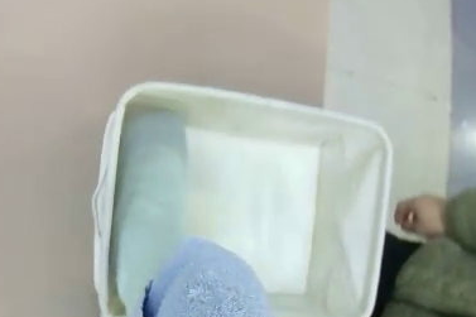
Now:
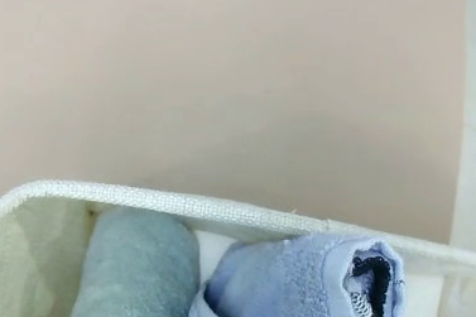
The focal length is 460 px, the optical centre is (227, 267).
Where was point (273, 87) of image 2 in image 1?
[219, 45]
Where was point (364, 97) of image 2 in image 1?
[269, 49]
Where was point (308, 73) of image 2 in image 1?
[238, 36]
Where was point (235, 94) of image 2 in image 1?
[198, 48]
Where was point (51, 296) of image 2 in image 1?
[119, 155]
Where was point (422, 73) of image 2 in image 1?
[302, 35]
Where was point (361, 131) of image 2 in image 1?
[269, 68]
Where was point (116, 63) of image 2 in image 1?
[127, 30]
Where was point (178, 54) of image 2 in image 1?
[164, 25]
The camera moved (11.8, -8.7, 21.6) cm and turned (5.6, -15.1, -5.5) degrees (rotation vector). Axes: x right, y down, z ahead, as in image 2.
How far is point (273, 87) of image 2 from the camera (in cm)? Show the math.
In image 1: (219, 45)
Lens distortion: too large to triangulate
Estimated depth ≈ 30.1 cm
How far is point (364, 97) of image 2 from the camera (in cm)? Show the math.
In image 1: (269, 49)
Lens distortion: too large to triangulate
Estimated depth ≈ 30.2 cm
